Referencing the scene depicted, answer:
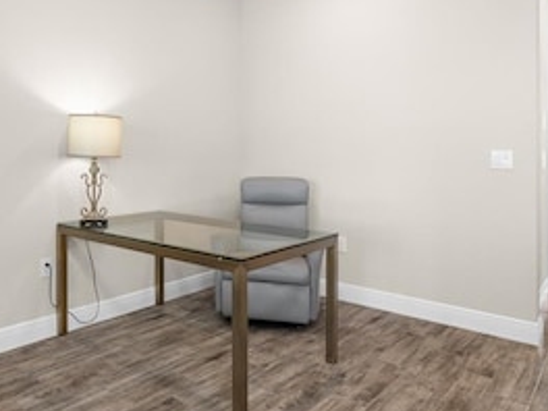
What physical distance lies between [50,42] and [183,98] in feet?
4.20

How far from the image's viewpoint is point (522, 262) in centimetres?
348

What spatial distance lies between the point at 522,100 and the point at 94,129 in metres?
2.73

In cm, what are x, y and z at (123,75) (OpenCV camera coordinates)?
(-115, -98, 344)

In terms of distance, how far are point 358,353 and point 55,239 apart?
2027mm

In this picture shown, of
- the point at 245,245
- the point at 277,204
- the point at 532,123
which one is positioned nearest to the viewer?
the point at 245,245

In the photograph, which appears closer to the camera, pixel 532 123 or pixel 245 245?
pixel 245 245

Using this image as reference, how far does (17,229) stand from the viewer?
112 inches

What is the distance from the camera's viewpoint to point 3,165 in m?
2.73

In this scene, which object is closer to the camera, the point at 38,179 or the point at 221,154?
the point at 38,179

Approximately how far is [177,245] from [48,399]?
38.4 inches

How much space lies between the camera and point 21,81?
9.08 ft

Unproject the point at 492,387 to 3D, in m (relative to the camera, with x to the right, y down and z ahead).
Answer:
(1.08, 0.91, 2.88)

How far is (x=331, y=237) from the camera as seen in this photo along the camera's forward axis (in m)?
2.93

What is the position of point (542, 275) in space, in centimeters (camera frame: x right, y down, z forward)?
(202, 49, 430)

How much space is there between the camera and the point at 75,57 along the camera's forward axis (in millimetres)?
3073

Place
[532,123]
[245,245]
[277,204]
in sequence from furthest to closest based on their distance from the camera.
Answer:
[277,204]
[532,123]
[245,245]

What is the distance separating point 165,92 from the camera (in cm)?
381

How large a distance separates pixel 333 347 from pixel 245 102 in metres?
2.47

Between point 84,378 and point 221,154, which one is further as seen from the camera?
point 221,154

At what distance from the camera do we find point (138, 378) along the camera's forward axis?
8.74ft

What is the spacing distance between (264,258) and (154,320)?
59.3 inches

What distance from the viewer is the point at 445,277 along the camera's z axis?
3771mm
